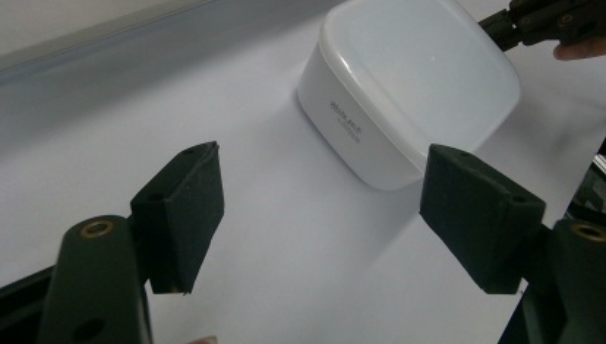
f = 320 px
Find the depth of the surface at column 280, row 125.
~21.4 centimeters
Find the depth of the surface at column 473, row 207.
~8.4 centimeters
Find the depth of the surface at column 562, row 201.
~27.8 centimeters
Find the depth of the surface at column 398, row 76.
~17.6 centimeters
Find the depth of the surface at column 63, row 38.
~17.2 centimeters
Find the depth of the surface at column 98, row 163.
~16.7 centimeters
